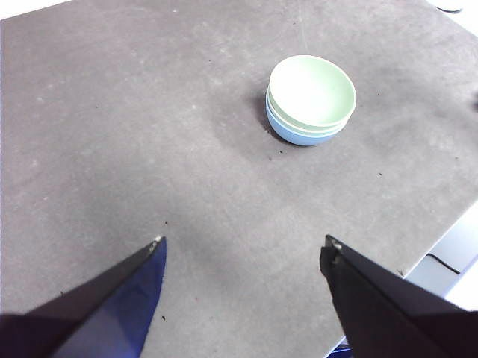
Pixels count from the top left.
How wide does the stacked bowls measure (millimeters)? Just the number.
148
